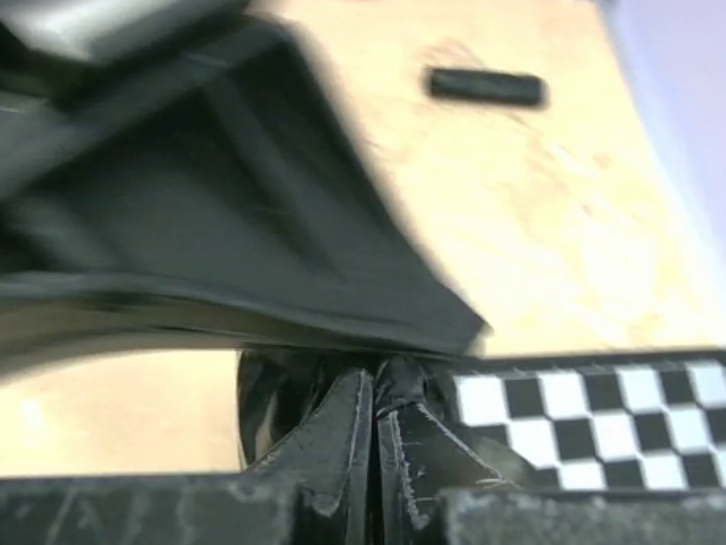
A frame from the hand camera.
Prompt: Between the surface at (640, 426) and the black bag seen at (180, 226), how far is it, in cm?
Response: ~47.7 cm

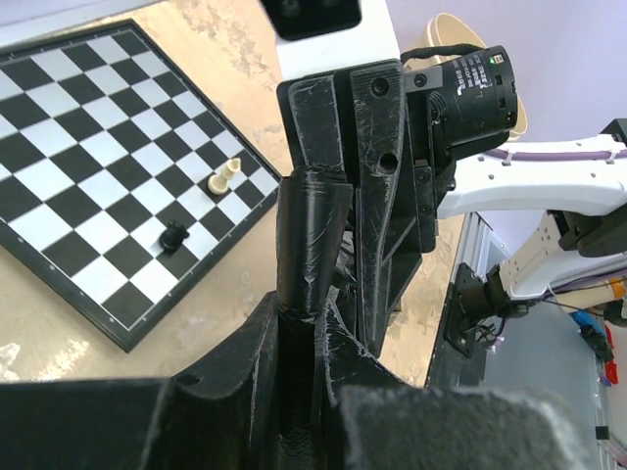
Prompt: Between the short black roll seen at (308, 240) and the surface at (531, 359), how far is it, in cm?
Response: ~87.8 cm

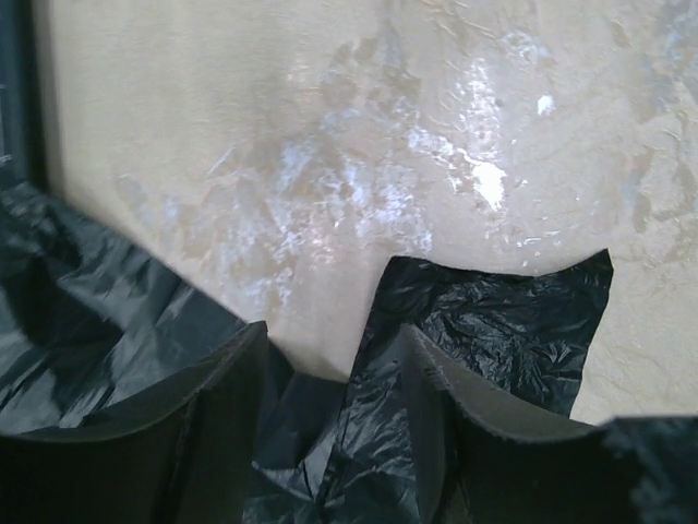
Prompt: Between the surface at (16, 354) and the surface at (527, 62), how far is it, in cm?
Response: ~28.9 cm

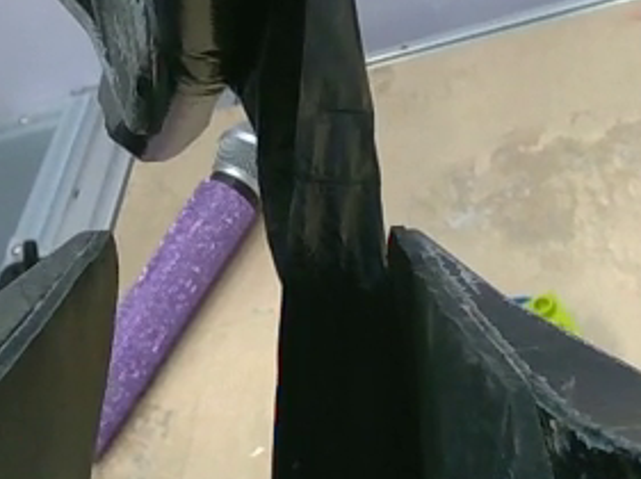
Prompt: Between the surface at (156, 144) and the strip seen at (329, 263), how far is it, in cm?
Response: ~4.1 cm

